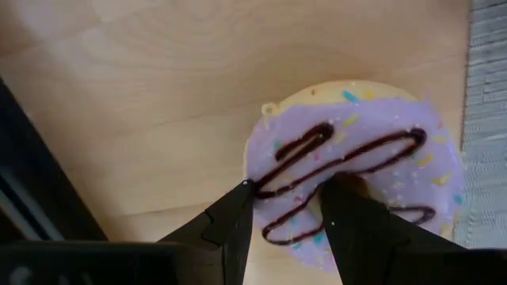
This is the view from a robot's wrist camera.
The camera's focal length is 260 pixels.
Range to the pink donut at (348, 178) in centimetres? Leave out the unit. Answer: 9.3
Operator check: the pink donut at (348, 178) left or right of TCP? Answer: right
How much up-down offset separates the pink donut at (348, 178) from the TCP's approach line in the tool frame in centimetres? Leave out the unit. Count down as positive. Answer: -1.2
